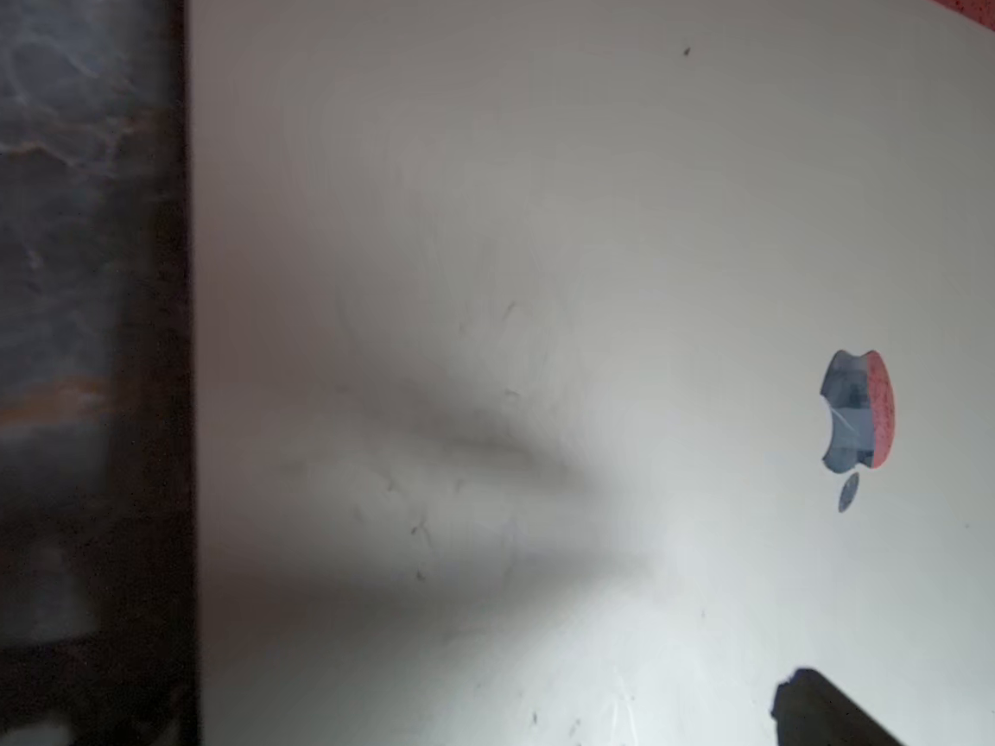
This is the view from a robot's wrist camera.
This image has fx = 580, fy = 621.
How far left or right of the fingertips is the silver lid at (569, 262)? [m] I'd say 0.014 metres right.
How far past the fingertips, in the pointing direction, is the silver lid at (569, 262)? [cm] Still 4.5 centimetres.
